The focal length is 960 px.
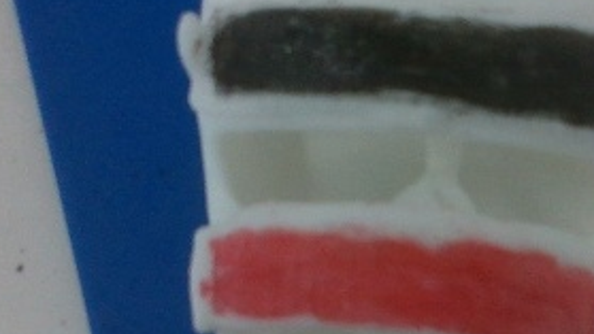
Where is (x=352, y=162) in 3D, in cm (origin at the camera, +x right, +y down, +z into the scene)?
(0.6, 0.0, 10.5)

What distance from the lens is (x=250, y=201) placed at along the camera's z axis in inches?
4.19

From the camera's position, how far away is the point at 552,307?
0.10 m

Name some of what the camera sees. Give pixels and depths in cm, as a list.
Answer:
- shoe (426, 143): 10.2 cm
- blue mat (99, 77): 12.9 cm

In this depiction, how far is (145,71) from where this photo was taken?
0.13 meters

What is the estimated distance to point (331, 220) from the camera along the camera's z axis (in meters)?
0.10

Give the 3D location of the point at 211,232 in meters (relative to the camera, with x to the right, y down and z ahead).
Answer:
(-0.009, 0.007, 0.108)

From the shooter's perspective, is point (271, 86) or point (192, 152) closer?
point (271, 86)

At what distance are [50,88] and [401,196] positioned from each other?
0.175 ft

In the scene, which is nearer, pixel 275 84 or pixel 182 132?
pixel 275 84

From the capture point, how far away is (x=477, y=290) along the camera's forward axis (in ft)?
0.32

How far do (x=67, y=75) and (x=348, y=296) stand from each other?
5.3 cm

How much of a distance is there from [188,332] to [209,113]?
46 mm

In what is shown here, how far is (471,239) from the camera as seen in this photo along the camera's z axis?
0.10m

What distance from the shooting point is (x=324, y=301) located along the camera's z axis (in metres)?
0.10

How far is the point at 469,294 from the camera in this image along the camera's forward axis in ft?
0.32

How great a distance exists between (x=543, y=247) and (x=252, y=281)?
31 mm
